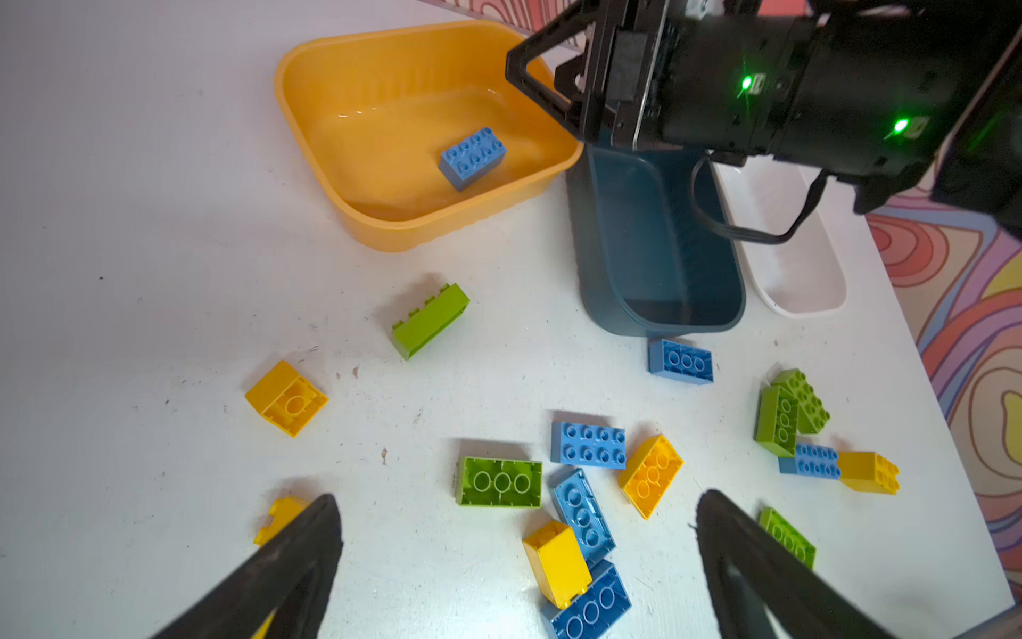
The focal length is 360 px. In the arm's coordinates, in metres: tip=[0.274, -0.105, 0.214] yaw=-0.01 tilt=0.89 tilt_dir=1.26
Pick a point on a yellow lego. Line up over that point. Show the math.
Yellow lego: at (551, 547)
Where the gripper would land: (418, 483)
Offset right in the image: about 0.094 m
Offset up in the image: about -0.041 m
Image right, in the arm's axes = (cos(yaw), sin(yaw)) = (cos(-0.01), sin(-0.01)) = (1.000, -0.010)
Image up, in the arm's axes = (-sin(yaw), cos(yaw)) = (0.010, 1.000)
Move = offset right * image right + offset up * image up = 0.094 * (1.000, -0.010) + (-0.041) * (0.010, 1.000) = (0.094, -0.042) m
Goal = tip + move = (0.274, -0.105) + (0.094, -0.042) = (0.368, -0.147) m
Distance to move = sqrt(0.094^2 + (-0.042)^2) = 0.103 m
Lined up already (within 0.02 m)? 0.103 >= 0.02, so no
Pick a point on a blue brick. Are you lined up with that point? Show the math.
Blue brick: at (477, 154)
Where the gripper would land: (418, 483)
Offset right in the image: about 0.029 m
Offset up in the image: about 0.279 m
Image right, in the arm's axes = (cos(yaw), sin(yaw)) = (cos(-0.01), sin(-0.01)) = (1.000, -0.010)
Image up, in the arm's axes = (-sin(yaw), cos(yaw)) = (0.010, 1.000)
Move = offset right * image right + offset up * image up = 0.029 * (1.000, -0.010) + 0.279 * (0.010, 1.000) = (0.032, 0.279) m
Goal = tip + move = (0.274, -0.105) + (0.032, 0.279) = (0.306, 0.174) m
Distance to move = sqrt(0.032^2 + 0.279^2) = 0.281 m
Lined up (within 0.02 m)? 0.281 >= 0.02, so no
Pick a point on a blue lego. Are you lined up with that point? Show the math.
Blue lego: at (679, 362)
Where the gripper would land: (418, 483)
Offset right in the image: about 0.246 m
Offset up in the image: about 0.099 m
Image right, in the arm's axes = (cos(yaw), sin(yaw)) = (cos(-0.01), sin(-0.01)) = (1.000, -0.010)
Image up, in the arm's axes = (-sin(yaw), cos(yaw)) = (0.010, 1.000)
Move = offset right * image right + offset up * image up = 0.246 * (1.000, -0.010) + 0.099 * (0.010, 1.000) = (0.247, 0.097) m
Goal = tip + move = (0.274, -0.105) + (0.247, 0.097) = (0.521, -0.008) m
Distance to move = sqrt(0.247^2 + 0.097^2) = 0.265 m
Lined up (within 0.02 m)? 0.265 >= 0.02, so no
